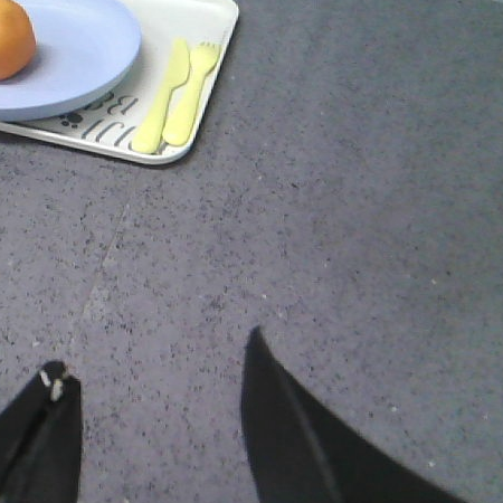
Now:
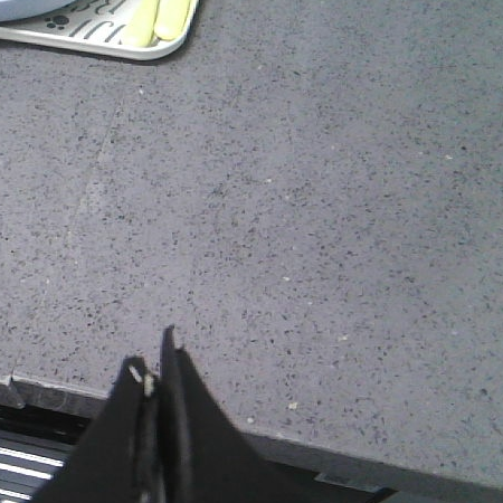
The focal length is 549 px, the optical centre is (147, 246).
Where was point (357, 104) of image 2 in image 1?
[349, 220]
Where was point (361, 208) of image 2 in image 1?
[350, 329]
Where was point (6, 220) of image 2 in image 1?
[12, 324]
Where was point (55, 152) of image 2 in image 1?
[63, 255]
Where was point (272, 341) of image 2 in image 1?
hidden
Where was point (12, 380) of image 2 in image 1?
hidden
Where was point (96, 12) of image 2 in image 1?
[108, 112]
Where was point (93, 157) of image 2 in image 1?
[99, 261]
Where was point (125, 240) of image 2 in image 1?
[126, 351]
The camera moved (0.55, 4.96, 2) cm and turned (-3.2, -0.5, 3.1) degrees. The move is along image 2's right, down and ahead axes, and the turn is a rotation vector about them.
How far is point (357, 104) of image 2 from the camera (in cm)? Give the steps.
Match in image 1: (349, 220)
Lens distortion: small
With the camera's turn undone = (349, 220) rotated by (3.2, 0.5, -3.1) degrees = (353, 178)
Disparity in y = 178 - 104 = 74 px
Pixels from centre = 178 - 246 = -68 px
Depth = (focal length * move down - pixels from centre * move ahead) / disparity = (549 * 4.96 - (-68) * 2) / 74 = (2723.04 - (-136)) / 74 = 2859.04 / 74 = 38.6 cm
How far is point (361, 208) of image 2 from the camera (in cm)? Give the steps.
Match in image 1: (350, 329)
Lens distortion: small
With the camera's turn undone = (350, 329) rotated by (3.2, 0.5, -3.1) degrees = (358, 287)
Disparity in y = 287 - 208 = 79 px
Pixels from centre = 287 - 246 = 41 px
Depth = (focal length * move down - pixels from centre * move ahead) / disparity = (549 * 4.96 - 41 * 2) / 79 = (2723.04 - 82) / 79 = 2641.04 / 79 = 33.4 cm
